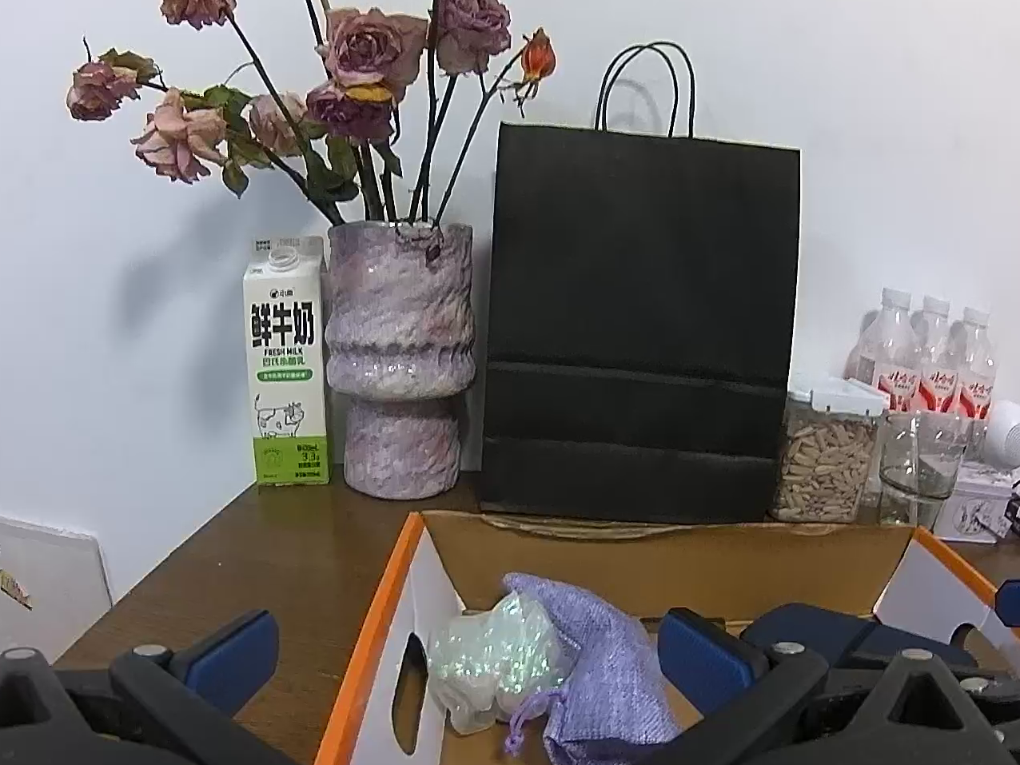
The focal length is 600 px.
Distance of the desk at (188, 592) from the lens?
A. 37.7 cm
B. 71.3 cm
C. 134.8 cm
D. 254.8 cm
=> A.
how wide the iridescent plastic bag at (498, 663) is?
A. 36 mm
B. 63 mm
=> B.
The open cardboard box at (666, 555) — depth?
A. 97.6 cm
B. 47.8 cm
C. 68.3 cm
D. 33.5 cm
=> D.
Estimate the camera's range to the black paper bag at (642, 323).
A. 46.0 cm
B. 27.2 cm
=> A.
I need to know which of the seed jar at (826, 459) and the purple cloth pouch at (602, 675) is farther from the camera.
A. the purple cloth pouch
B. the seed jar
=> B.
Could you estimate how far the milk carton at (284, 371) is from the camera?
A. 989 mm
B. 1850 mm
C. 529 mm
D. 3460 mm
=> C.
